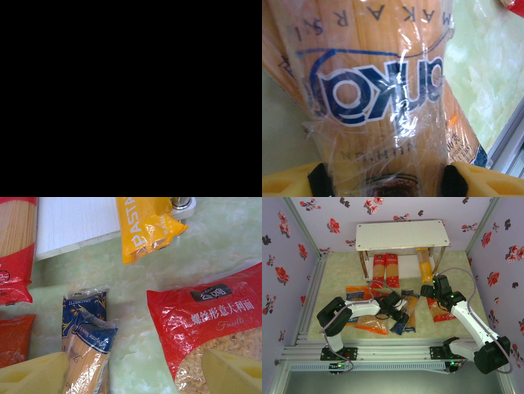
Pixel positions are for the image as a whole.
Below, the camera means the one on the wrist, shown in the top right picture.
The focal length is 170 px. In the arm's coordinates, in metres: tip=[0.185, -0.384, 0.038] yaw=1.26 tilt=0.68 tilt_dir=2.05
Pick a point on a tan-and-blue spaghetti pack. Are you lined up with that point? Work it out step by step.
Tan-and-blue spaghetti pack: at (378, 88)
Where the gripper would land if lowered straight down: (389, 159)
Gap right in the picture ≈ -0.017 m
Gap up in the picture ≈ 0.038 m
Picture right, in the arm's axes = (cos(yaw), sin(yaw)) = (cos(1.26), sin(1.26)) = (0.306, 0.952)
Picture up, in the arm's axes = (-sin(yaw), cos(yaw)) = (-0.952, 0.306)
Move = gap right × picture right + gap up × picture up = -0.017 × (0.306, 0.952) + 0.038 × (-0.952, 0.306) = (-0.041, -0.005) m
Goal = tip + move = (0.185, -0.384) + (-0.041, -0.005) = (0.144, -0.389) m
Distance to move = √((-0.041)² + (-0.005)²) = 0.041 m
Lined up (within 0.02 m)? 0.041 ≥ 0.02, so no
